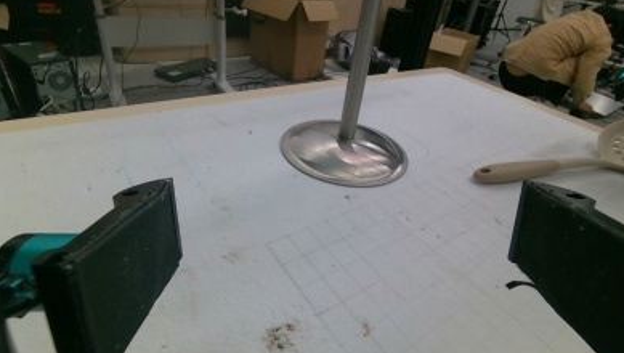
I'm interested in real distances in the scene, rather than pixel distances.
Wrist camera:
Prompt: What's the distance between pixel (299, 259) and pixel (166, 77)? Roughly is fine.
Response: 87 inches

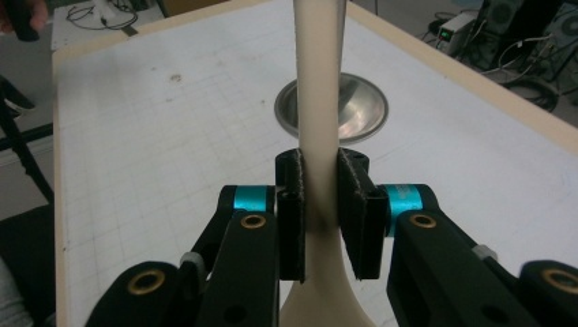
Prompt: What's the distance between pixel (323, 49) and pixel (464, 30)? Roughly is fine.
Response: 69 inches

